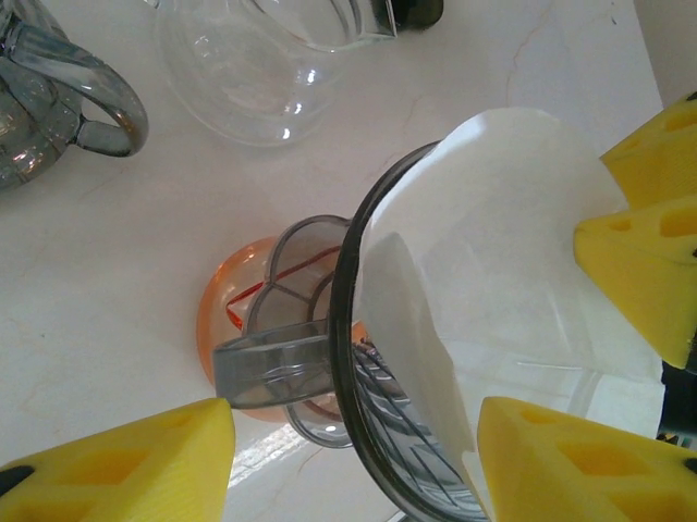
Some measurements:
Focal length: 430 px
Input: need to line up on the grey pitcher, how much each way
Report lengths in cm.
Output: Left 10.2 cm, then up 6.7 cm.
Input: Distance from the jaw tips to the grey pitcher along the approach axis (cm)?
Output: Around 8.3 cm.
